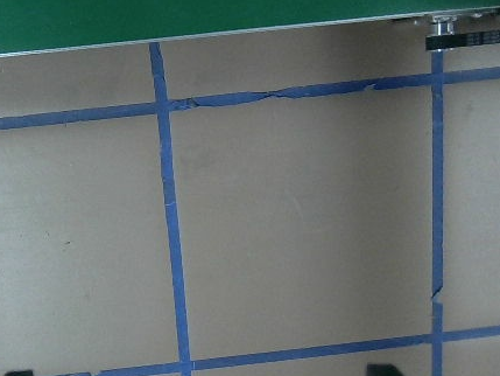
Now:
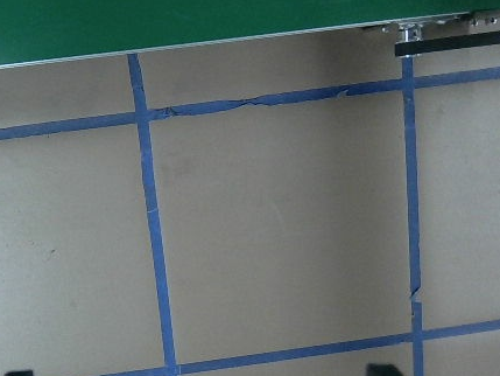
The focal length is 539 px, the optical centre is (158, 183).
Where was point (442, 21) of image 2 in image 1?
[478, 15]
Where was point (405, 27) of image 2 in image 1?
[438, 20]
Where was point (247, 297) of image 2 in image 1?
[265, 293]
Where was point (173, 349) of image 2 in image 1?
[187, 345]
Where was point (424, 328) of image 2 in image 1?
[445, 330]
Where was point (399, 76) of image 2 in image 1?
[428, 71]
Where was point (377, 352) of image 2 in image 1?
[394, 352]
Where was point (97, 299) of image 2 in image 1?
[112, 292]
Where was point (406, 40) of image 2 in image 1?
[438, 33]
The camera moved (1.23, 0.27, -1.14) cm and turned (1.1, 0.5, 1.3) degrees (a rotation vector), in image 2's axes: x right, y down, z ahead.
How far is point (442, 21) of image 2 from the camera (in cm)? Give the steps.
Match in image 1: (478, 15)
Lens distortion: small
Corrected for the turn = (478, 15) rotated by (-1.1, -0.5, -1.3) degrees = (466, 20)
Disparity in x = 466 - 442 = 24 px
Pixels from centre = 466 - 158 = 308 px
Depth = (focal length × move right - pixels from centre × move ahead) / disparity = (539 × 1.23 - 308 × (-1.14)) / 24 = (662.97 - (-351.12)) / 24 = 1014.09 / 24 = 42.3 cm
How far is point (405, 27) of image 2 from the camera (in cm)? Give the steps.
Match in image 1: (438, 20)
Lens distortion: small
Corrected for the turn = (438, 20) rotated by (-1.1, -0.5, -1.3) degrees = (427, 26)
Disparity in x = 427 - 405 = 22 px
Pixels from centre = 427 - 158 = 269 px
Depth = (focal length × move right - pixels from centre × move ahead) / disparity = (539 × 1.23 - 269 × (-1.14)) / 22 = (662.97 - (-306.66)) / 22 = 969.63 / 22 = 44.1 cm
